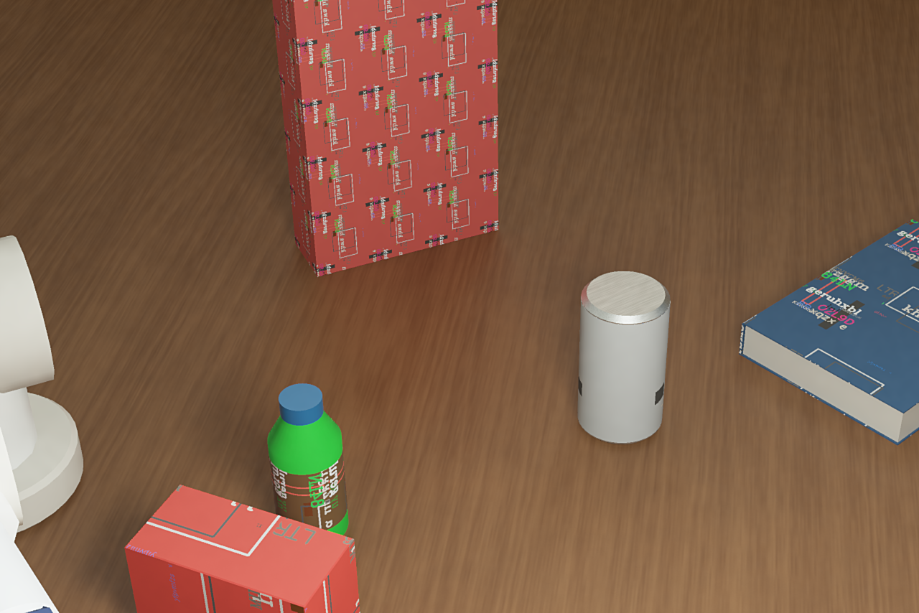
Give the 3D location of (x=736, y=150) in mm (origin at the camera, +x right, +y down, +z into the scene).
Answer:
(277, -156, 1584)

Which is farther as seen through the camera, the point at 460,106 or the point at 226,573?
the point at 460,106

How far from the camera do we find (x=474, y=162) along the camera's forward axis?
4.658ft

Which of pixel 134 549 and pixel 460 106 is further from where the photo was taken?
pixel 460 106

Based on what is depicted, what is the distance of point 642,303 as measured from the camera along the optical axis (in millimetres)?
1163

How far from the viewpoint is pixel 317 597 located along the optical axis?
0.997m

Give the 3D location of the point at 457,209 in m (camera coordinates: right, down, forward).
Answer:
(-0.002, -0.088, 1.440)

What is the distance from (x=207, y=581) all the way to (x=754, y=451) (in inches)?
17.33

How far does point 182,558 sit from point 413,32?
51.4cm

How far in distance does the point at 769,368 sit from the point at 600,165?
1.150 ft

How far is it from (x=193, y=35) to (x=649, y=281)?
83.0cm

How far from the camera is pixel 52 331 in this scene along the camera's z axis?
1356 mm

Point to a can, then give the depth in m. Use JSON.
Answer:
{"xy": [622, 357], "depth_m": 1.168}

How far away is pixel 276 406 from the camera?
1268 millimetres

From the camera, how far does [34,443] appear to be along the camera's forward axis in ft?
3.874

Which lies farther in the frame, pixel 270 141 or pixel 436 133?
pixel 270 141

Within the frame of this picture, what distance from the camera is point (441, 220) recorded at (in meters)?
1.439

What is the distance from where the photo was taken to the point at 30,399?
122.5cm
